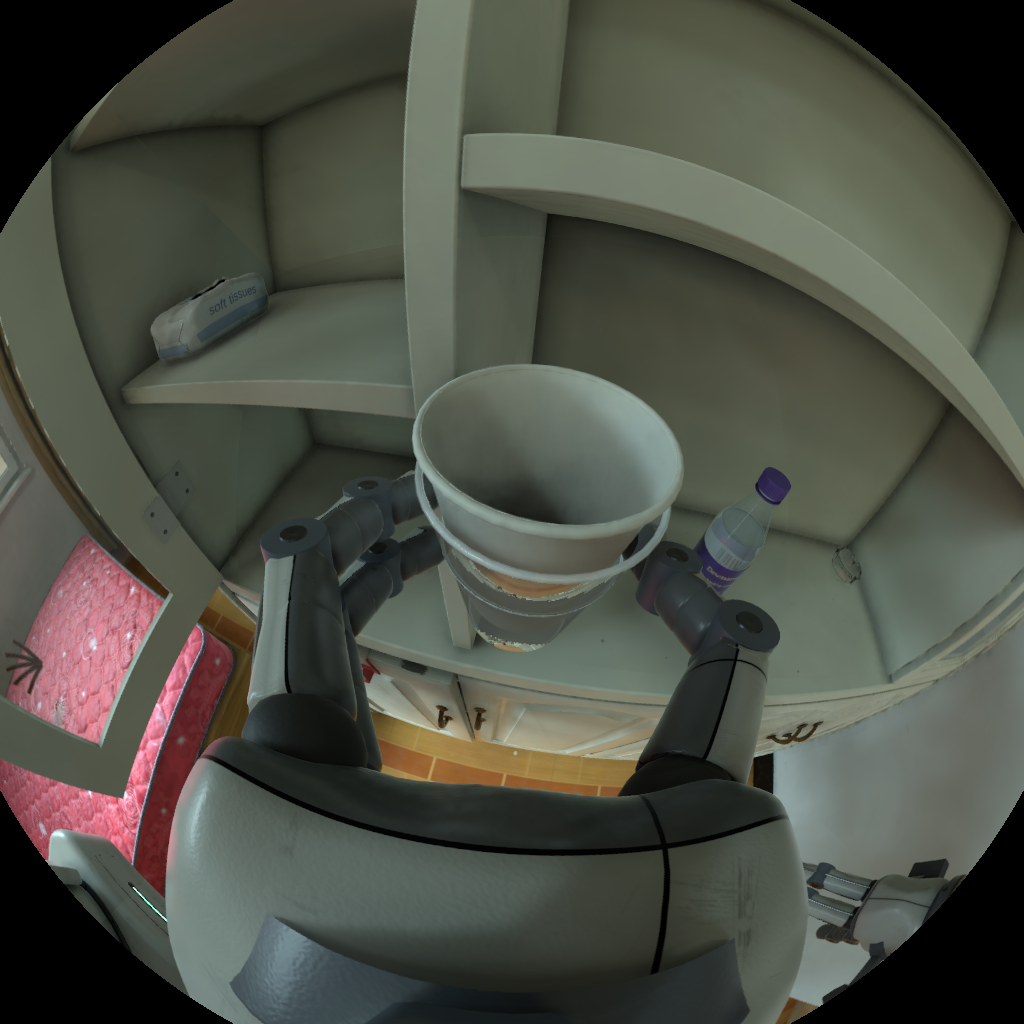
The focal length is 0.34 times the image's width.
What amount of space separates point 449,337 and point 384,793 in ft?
0.453

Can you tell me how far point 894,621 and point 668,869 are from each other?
2.454 ft

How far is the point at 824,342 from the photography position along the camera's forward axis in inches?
11.18

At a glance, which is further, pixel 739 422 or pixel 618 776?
pixel 618 776

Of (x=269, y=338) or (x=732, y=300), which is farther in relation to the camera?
(x=732, y=300)

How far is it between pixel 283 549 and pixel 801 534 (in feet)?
2.491

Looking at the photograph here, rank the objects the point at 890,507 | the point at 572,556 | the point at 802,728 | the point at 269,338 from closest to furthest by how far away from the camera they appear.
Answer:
the point at 572,556, the point at 269,338, the point at 890,507, the point at 802,728

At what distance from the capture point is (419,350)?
0.130 m

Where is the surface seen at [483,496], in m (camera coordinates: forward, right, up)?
(0.147, -0.012, 0.007)

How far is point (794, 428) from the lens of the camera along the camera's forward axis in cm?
38.3

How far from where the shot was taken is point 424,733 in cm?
108.4

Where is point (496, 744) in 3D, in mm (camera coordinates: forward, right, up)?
(1081, -56, -842)

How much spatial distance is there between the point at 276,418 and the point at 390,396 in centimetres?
45.6

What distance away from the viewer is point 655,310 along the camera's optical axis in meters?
0.334

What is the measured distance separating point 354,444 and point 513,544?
587 millimetres

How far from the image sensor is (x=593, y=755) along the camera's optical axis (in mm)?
926

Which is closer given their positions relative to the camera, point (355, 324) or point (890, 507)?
point (355, 324)

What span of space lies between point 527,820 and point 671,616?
3.08 inches

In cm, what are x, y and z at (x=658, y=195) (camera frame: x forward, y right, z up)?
(7.2, 4.6, 10.0)

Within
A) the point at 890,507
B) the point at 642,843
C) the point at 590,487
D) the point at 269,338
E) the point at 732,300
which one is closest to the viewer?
the point at 642,843

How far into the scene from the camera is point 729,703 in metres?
0.050

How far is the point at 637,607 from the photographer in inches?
16.26

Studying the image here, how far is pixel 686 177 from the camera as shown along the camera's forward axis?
64 millimetres
